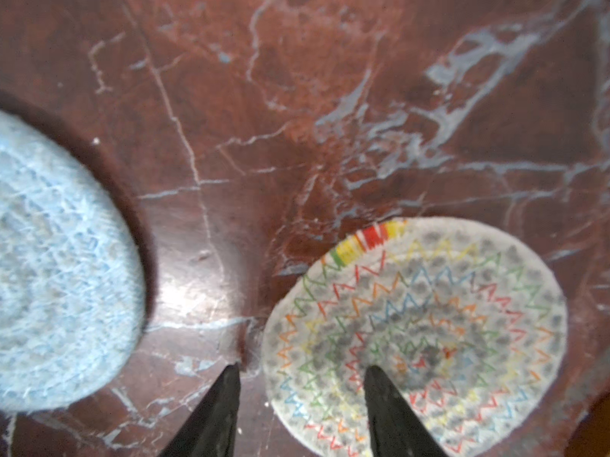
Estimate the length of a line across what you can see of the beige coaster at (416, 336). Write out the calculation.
Real size ≈ 10.9 cm
Edge pixels: (263, 337), (565, 337)
Size in the image = 565 - 263 = 302 px
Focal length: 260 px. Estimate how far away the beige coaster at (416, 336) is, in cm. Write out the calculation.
Distance = focal length × real size / size in the image = 260 × 10.9 / 302 = 9.4 cm
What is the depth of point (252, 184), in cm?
8.1
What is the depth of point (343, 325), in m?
0.09
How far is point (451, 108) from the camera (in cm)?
7.5
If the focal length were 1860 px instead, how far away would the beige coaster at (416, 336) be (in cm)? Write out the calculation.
Distance = focal length × real size / size in the image = 1860 × 10.9 / 302 = 67.1 cm
